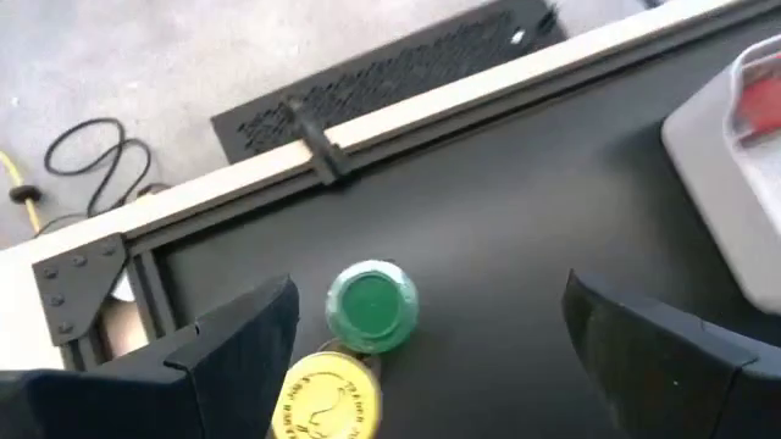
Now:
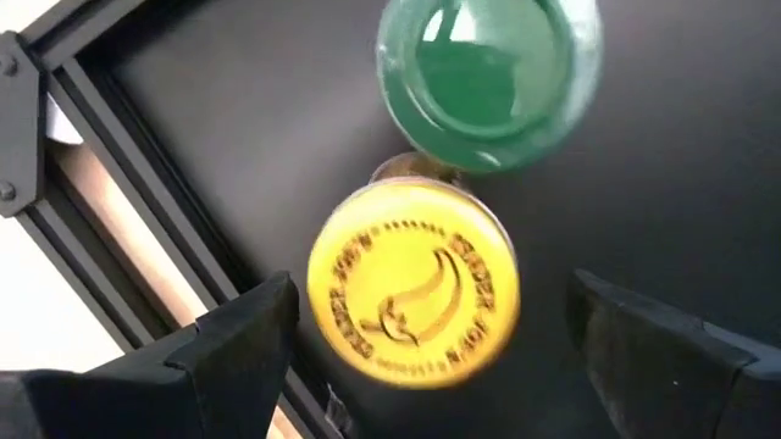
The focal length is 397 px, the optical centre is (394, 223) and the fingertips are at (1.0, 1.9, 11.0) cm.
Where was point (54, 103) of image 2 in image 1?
[125, 274]
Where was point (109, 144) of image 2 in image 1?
[150, 304]
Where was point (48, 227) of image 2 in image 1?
[79, 356]
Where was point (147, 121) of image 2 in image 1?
[176, 292]
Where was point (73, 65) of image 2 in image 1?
[148, 254]
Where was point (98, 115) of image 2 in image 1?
[150, 285]
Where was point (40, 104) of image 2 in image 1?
[117, 274]
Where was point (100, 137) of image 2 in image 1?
[147, 299]
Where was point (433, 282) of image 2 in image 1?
[335, 406]
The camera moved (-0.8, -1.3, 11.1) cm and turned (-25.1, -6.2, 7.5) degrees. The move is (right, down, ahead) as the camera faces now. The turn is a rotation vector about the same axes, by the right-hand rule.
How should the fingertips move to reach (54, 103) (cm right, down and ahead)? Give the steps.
Match in image 1: (125, 274)
Lens distortion: small
With the camera's turn undone = (125, 274) rotated by (25.1, 6.2, -7.5) degrees = (176, 130)
Disparity in x = 176 - 54 = 122 px
Pixels from centre = 176 - 394 = -218 px
Depth = (focal length * move right - pixels from centre * move ahead) / disparity = (397 * (-0.8) - (-218) * 11.1) / 122 = (-317.6 - (-2419.8)) / 122 = 2102.2 / 122 = 17.2 cm
Right of the camera: about -15.0 cm
Down from the camera: about -5.3 cm
From the fingertips = (right, down, depth) - fingertips = (-15.0, -5.3, 17.2) - (1.0, 1.9, 11.0) = (-16.0, -7.2, 6.2) cm
Between the fingers? no
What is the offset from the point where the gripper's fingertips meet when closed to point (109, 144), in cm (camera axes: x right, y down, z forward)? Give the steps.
Match in image 1: (150, 304)
Lens distortion: small
With the camera's turn undone = (150, 304) rotated by (25.1, 6.2, -7.5) degrees = (208, 155)
Disparity in x = 208 - 109 = 99 px
Pixels from centre = 208 - 394 = -186 px
Depth = (focal length * move right - pixels from centre * move ahead) / disparity = (397 * (-0.8) - (-186) * 11.1) / 99 = (-317.6 - (-2064.6)) / 99 = 1747 / 99 = 17.6 cm
Right of the camera: about -12.8 cm
Down from the camera: about -3.6 cm
From the fingertips = (right, down, depth) - fingertips = (-12.8, -3.6, 17.6) - (1.0, 1.9, 11.0) = (-13.8, -5.5, 6.6) cm
Between the fingers? no
